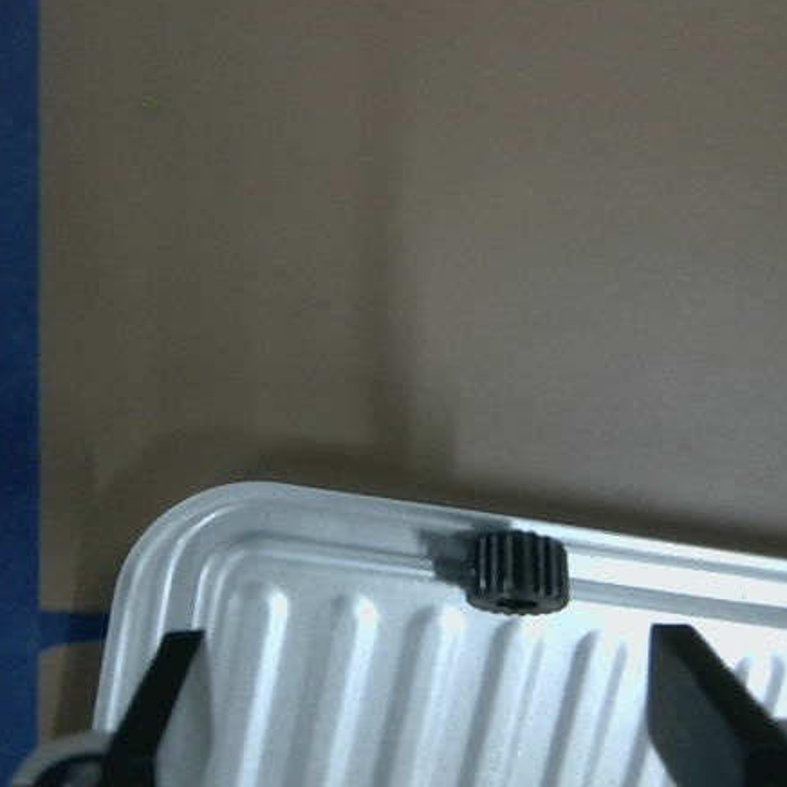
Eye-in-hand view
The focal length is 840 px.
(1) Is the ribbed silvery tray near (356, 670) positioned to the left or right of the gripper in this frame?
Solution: left
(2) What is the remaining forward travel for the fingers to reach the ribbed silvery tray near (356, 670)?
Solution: 2.7 centimeters
